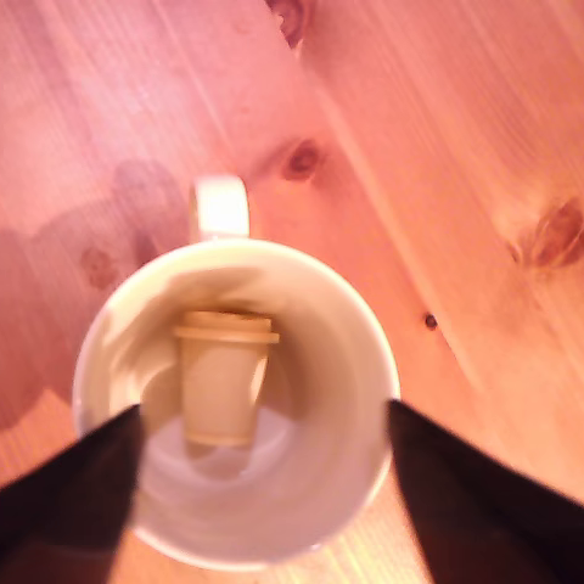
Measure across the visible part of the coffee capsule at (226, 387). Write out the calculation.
Real size ≈ 4.5 cm
Edges: (226, 313), (226, 447)
Size in the image = 447 − 313 = 134 px
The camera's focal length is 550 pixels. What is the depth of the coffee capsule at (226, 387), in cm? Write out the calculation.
Distance = focal length × real size ÷ size in the image = 550 × 4.5 ÷ 134 = 18.5 cm
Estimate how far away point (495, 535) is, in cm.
7.9
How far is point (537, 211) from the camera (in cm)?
24.9
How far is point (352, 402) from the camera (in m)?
0.161
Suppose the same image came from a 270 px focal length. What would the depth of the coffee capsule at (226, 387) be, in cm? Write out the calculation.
Distance = focal length × real size ÷ size in the image = 270 × 4.5 ÷ 134 = 9.1 cm
